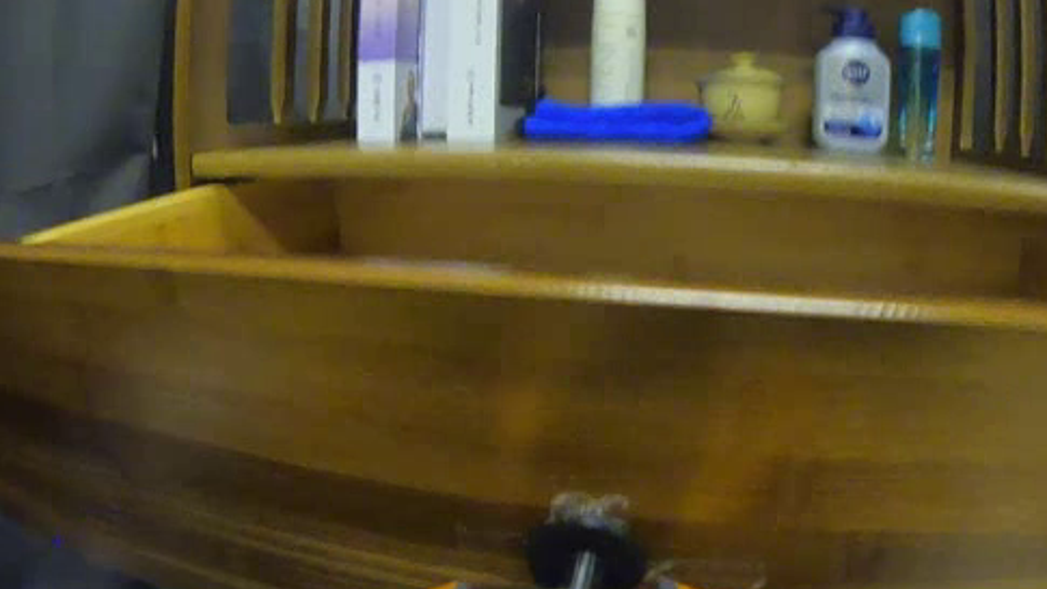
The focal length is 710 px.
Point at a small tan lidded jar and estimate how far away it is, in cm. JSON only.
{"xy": [743, 98], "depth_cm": 52.5}
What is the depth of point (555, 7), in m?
0.607
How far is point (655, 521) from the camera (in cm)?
15.4
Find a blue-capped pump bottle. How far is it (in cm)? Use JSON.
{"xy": [849, 85], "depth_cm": 50.7}
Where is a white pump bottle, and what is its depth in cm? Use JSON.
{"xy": [618, 26], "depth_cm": 51.2}
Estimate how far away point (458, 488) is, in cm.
16.0
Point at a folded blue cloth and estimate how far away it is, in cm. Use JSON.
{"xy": [614, 124], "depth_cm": 48.1}
